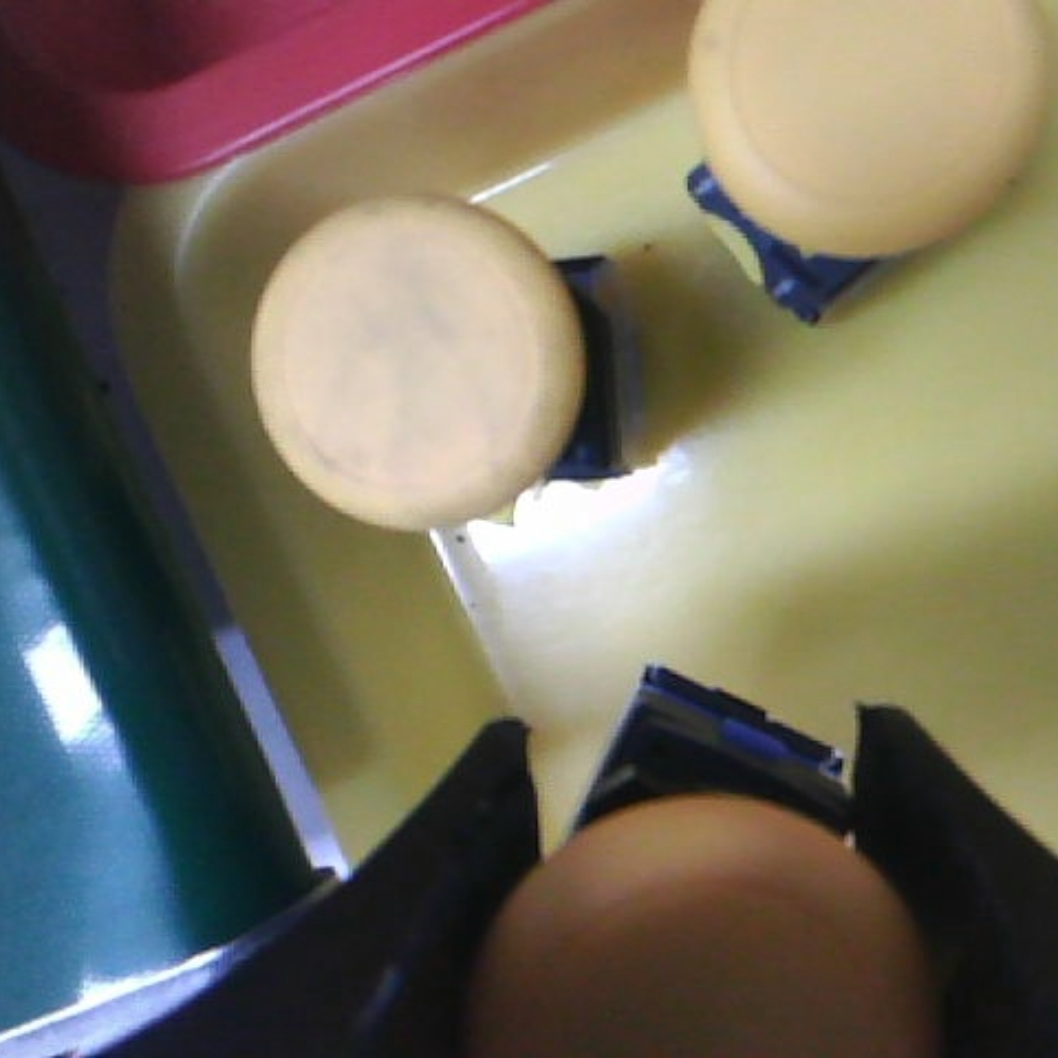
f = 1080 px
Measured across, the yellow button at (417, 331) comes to 38 mm.
